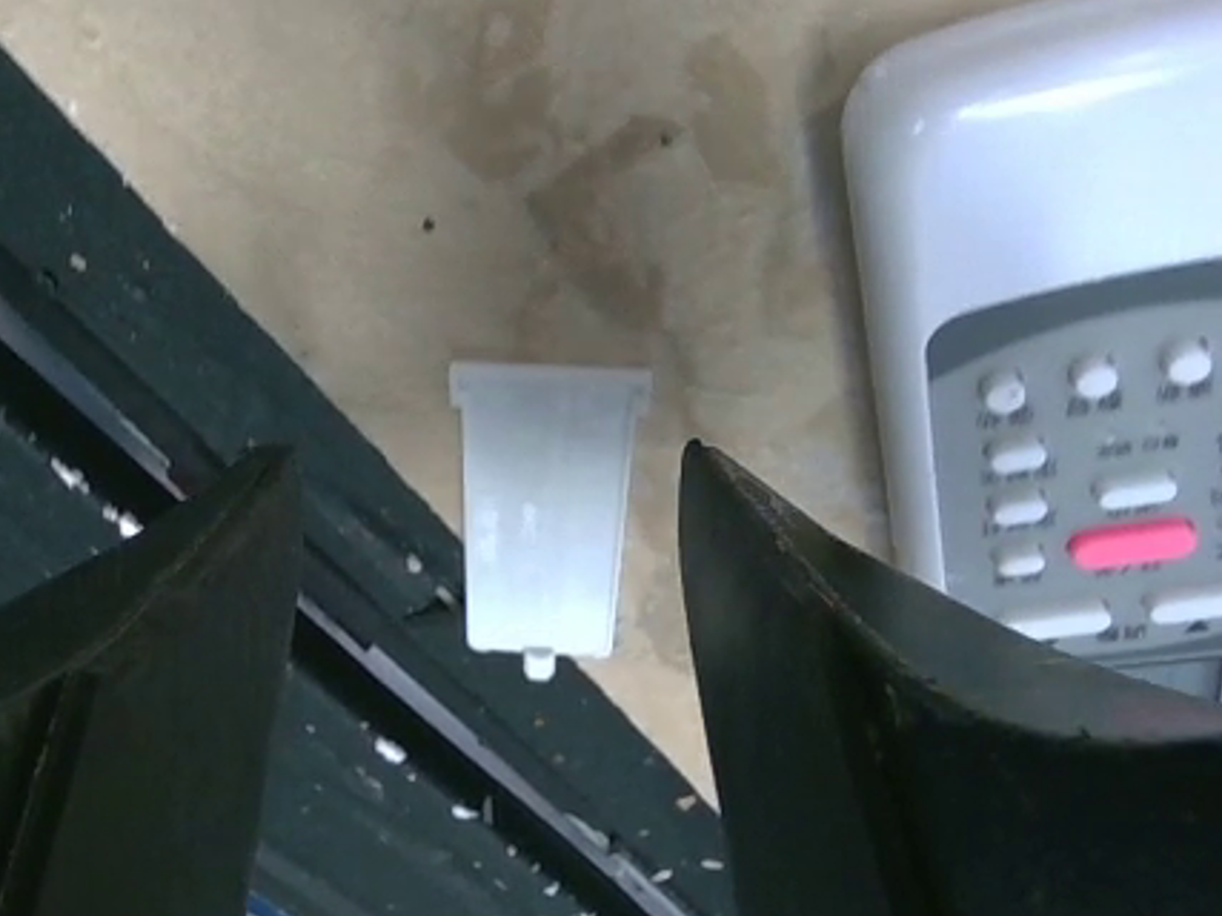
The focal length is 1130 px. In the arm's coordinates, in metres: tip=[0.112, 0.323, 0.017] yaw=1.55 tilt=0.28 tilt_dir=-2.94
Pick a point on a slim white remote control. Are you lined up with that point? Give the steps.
Slim white remote control: pixel (1120, 190)
Spot straight below the gripper: (492, 423)
Gap right in the picture ≈ 0.064 m
Gap up in the picture ≈ 0.048 m
Picture right, in the arm's axes = (cos(yaw), sin(yaw)) = (cos(1.55), sin(1.55)) = (0.021, 1.000)
Picture up, in the arm's axes = (-sin(yaw), cos(yaw)) = (-1.000, 0.021)
Move = gap right × picture right + gap up × picture up = 0.064 × (0.021, 1.000) + 0.048 × (-1.000, 0.021) = (-0.047, 0.065) m
Goal = tip + move = (0.112, 0.323) + (-0.047, 0.065) = (0.065, 0.388) m
Distance to move = √((-0.047)² + 0.065²) = 0.080 m
Lined up (within 0.02 m)? 0.080 ≥ 0.02, so no
